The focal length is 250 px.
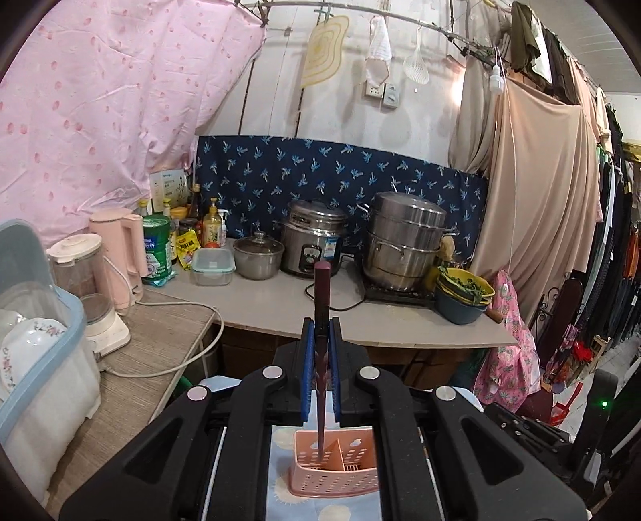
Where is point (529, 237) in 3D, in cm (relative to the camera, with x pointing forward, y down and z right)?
(95.2, -11.6, 109.5)

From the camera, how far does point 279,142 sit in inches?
39.14

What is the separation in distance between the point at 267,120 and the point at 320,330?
1.21 meters

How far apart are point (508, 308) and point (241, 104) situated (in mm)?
1606

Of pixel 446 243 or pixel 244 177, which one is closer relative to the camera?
pixel 446 243

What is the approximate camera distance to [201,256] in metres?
0.79

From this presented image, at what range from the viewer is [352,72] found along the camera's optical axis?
3.162 ft

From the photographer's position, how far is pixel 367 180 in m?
1.06

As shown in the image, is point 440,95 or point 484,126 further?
point 440,95

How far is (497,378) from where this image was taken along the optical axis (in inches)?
29.76

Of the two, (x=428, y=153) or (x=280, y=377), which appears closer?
(x=280, y=377)

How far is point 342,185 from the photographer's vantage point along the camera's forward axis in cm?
106.8

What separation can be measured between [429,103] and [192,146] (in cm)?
122.3

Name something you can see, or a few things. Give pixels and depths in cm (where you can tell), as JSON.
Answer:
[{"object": "rice cooker", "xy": [315, 245], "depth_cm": 87.2}, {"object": "blender", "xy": [90, 293]}, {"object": "counter", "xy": [361, 313], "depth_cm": 77.6}, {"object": "pink perforated utensil holder", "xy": [335, 469]}, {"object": "dark maroon chopstick", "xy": [321, 361]}, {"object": "dish bin", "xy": [45, 422]}]

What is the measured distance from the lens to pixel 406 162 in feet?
3.36

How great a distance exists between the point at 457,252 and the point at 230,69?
1398 millimetres

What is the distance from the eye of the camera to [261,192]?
1099mm

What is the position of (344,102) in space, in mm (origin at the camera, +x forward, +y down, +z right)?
(1029, -769, 111)
